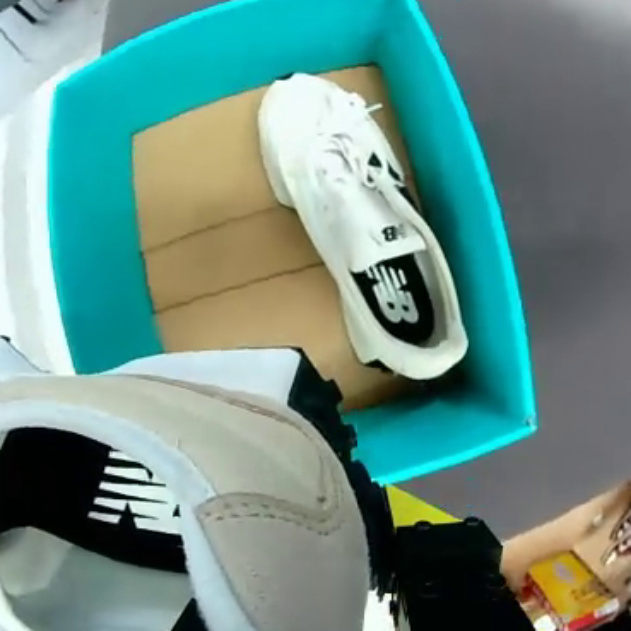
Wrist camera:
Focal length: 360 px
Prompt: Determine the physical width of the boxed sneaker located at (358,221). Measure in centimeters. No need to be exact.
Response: Probably around 7 cm.

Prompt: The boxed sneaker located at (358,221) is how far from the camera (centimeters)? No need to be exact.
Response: It's about 23 cm away.

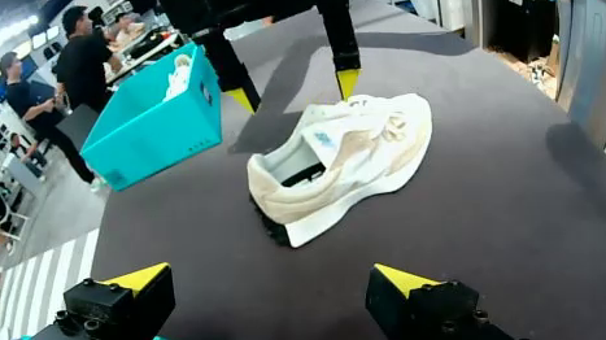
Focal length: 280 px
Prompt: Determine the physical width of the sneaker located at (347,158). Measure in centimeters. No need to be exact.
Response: Probably around 13 cm.

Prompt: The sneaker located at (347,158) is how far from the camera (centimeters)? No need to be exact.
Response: It's about 30 cm away.

